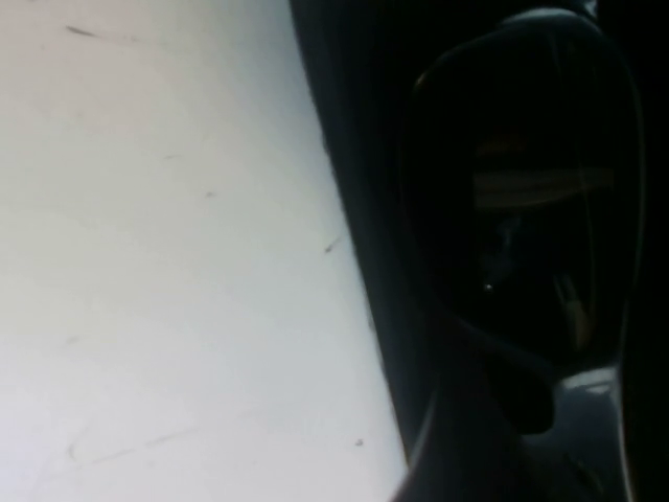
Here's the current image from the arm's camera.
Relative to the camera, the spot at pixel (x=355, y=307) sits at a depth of 13.9 cm.
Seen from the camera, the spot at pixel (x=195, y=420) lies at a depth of 15.4 cm.
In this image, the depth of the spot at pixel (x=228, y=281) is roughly 13.9 cm.
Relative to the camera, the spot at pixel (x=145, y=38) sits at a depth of 12.2 cm.
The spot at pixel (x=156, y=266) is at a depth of 13.9 cm.
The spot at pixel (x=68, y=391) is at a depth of 15.4 cm.
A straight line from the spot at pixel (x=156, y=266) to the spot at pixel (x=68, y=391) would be 4.2 cm long.
